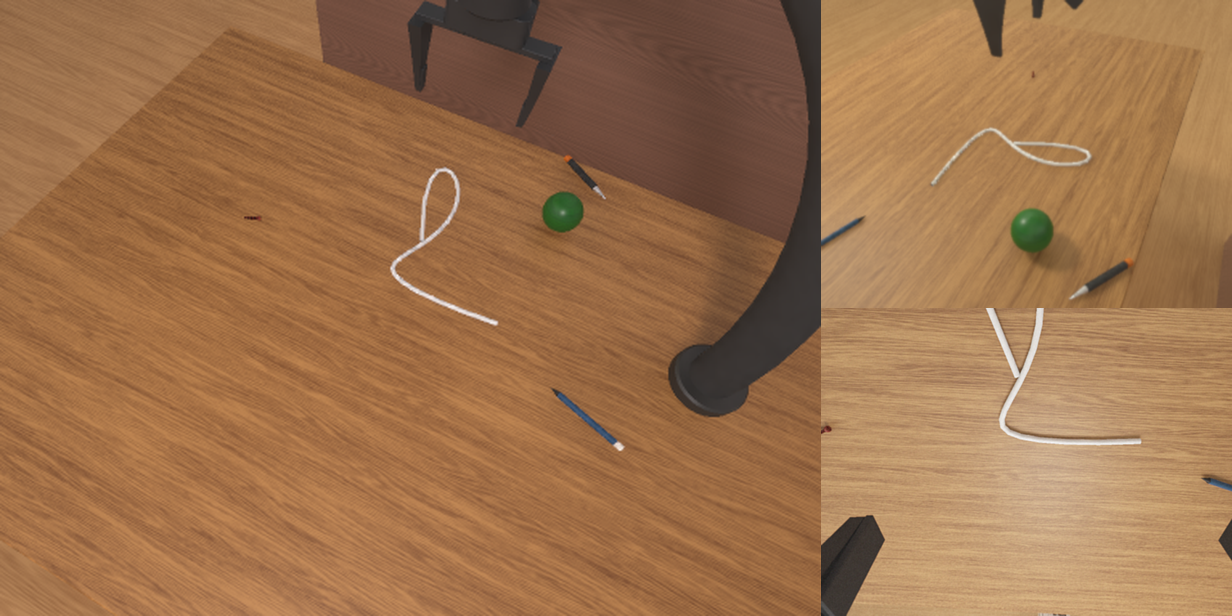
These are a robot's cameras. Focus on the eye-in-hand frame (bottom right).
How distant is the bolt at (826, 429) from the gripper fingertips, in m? Roughly 0.340 metres.
